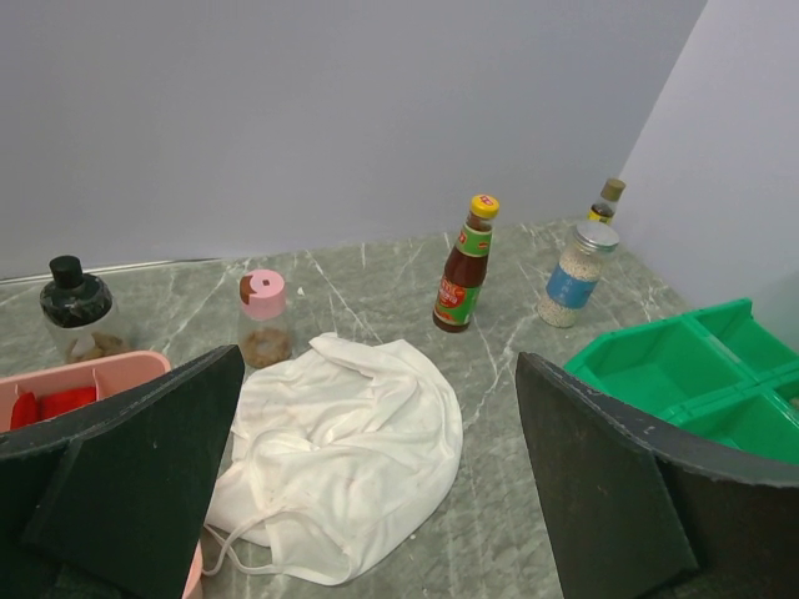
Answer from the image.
Operator: Is the pink-capped bottle's width bigger than 3 centimetres? Answer in JSON.
Robot: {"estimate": true}
Operator: Identify the one closer to the camera: the white cloth or the green tray at column 705, row 371. Answer in JSON.
Robot: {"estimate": "white cloth"}
